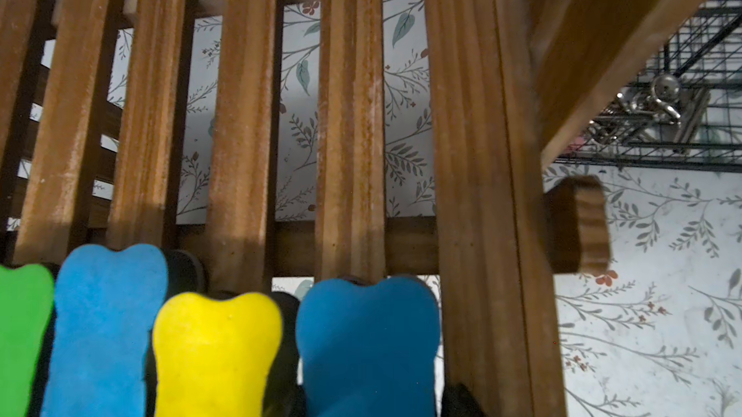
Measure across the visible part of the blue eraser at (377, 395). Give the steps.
True size ~ 3.2 cm
Edge pixels: (306, 397), (435, 395)
Size in pixels = sqrt((435 - 306)**2 + (397 - 395)**2) = 129 px
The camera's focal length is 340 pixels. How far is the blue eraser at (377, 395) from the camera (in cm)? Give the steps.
Distance = focal length * true size / size in pixels = 340 * 3.2 / 129 = 8.4 cm
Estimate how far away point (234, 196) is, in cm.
12.2
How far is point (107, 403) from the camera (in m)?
0.095
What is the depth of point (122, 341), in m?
0.098
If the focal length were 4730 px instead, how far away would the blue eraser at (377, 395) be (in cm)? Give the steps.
Distance = focal length * true size / size in pixels = 4730 * 3.2 / 129 = 117.3 cm
